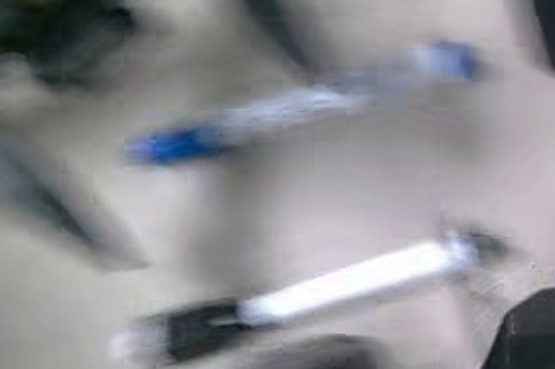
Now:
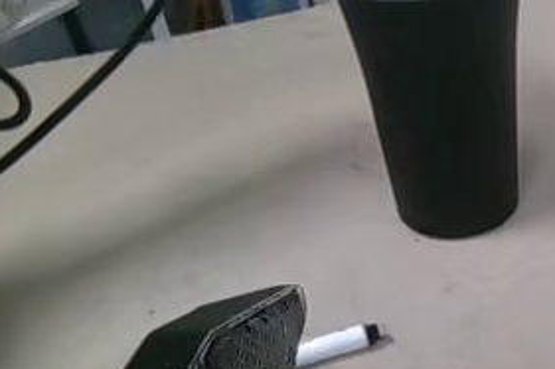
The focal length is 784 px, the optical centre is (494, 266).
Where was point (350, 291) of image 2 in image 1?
[459, 171]
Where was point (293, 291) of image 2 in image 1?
on the gripper
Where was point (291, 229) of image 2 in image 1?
[388, 73]
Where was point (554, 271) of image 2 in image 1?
out of view
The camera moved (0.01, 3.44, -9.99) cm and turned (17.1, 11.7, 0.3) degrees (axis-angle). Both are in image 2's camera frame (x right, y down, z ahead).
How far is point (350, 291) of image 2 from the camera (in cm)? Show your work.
Match in image 1: (459, 171)
Lens distortion: small
Without the rotation = (459, 171) rotated by (-17.1, -11.7, -0.3) degrees = (293, 409)
Disparity in y = 409 − 291 = 118 px
Pixels from centre = 409 − 266 = 143 px
Depth = (focal length × move down − pixels from centre × move ahead) ÷ disparity = (784 × 3.44 − 143 × (-9.99)) ÷ 118 = (2696.96 − (-1428.57)) ÷ 118 = 4125.53 ÷ 118 = 35.0 cm
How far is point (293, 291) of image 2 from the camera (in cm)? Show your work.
Match in image 1: it moves with the camera, so can't triangulate
Estimated depth ≈ 10.3 cm
